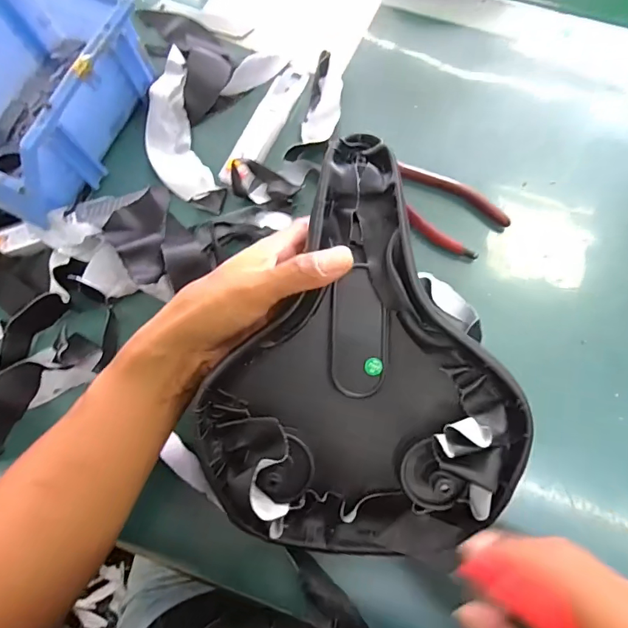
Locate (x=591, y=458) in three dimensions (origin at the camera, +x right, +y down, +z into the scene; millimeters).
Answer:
(198, 102, 316)

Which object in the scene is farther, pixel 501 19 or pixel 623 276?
pixel 501 19

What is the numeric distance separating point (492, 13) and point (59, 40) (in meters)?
0.40

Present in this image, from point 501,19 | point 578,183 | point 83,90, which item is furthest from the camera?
point 501,19

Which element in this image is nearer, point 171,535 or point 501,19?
point 171,535

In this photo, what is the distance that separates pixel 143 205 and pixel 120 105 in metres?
0.09

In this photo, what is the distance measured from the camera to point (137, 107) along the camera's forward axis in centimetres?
37.8

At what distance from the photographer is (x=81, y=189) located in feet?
1.19

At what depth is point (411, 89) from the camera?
0.37 metres

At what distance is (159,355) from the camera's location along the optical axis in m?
0.25

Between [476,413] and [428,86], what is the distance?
281mm

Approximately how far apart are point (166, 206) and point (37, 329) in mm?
137

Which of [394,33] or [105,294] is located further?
[394,33]

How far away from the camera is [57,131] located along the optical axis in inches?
12.16

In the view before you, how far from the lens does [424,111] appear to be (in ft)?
1.23

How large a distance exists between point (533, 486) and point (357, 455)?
13.3cm

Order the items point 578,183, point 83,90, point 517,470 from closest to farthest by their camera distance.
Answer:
point 517,470 < point 83,90 < point 578,183

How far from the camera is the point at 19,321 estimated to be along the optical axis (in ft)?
1.08

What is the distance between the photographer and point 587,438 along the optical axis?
0.32 metres

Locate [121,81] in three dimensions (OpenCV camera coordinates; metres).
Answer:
(-0.155, -0.187, 0.350)

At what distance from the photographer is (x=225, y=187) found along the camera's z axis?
362 millimetres

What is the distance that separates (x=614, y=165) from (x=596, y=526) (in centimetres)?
27.5

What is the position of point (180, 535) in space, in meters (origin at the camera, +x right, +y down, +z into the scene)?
(-0.101, 0.167, 0.340)
